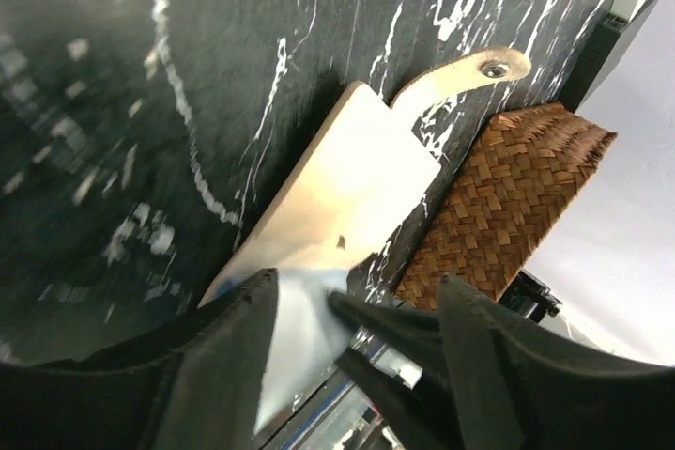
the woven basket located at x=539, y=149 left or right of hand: Right
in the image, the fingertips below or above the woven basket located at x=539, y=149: Below
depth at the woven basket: 28 centimeters
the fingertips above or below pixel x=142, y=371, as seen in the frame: Above
